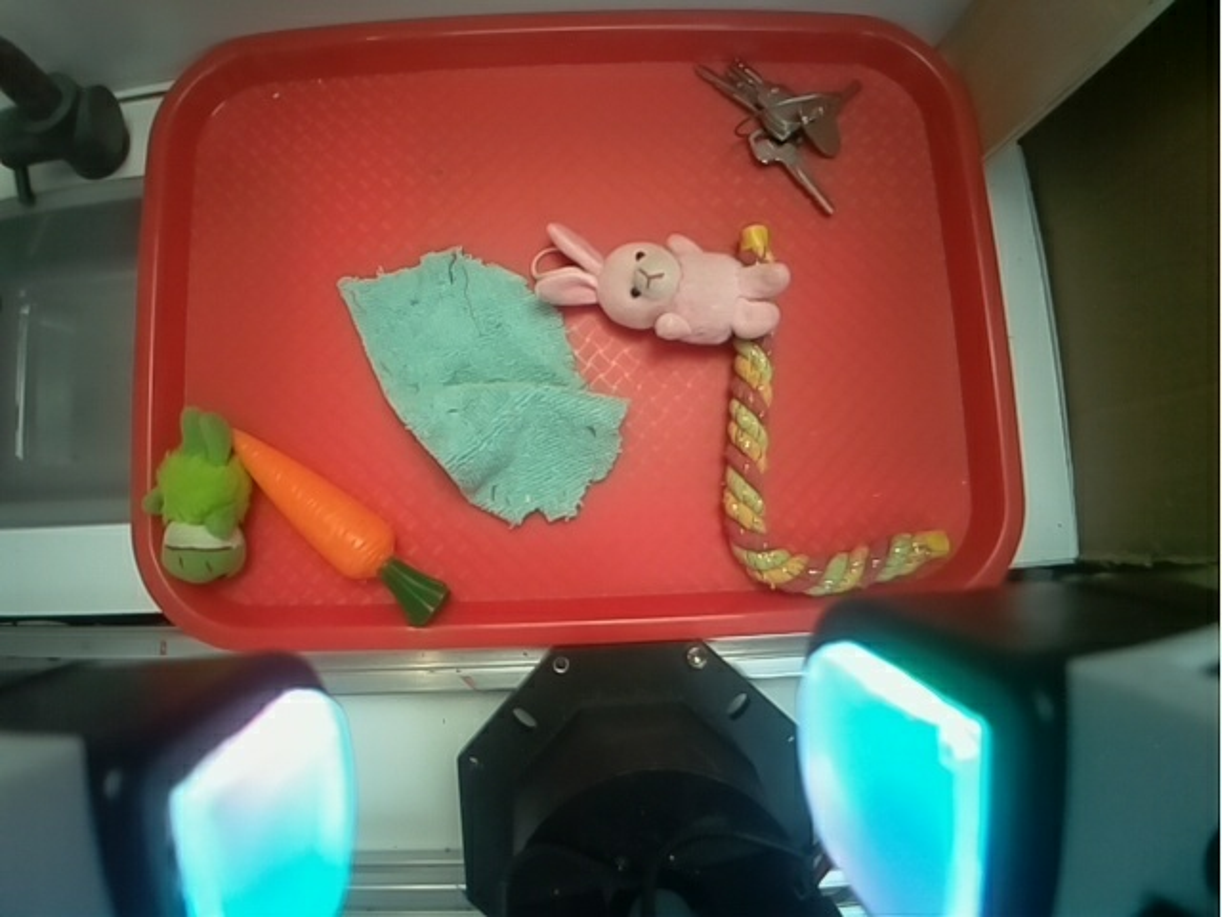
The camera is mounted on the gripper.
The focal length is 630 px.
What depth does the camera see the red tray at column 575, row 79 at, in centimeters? Approximately 31.5 centimeters.
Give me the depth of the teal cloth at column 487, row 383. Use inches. 11.4 inches, roughly.
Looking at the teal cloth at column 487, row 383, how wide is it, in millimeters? Best guess: 87 millimeters.
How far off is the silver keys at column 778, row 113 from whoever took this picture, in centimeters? That's 30.5 centimeters.
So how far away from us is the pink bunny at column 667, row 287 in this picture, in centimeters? Approximately 26.7 centimeters.
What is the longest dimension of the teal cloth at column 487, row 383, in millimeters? close to 141 millimeters
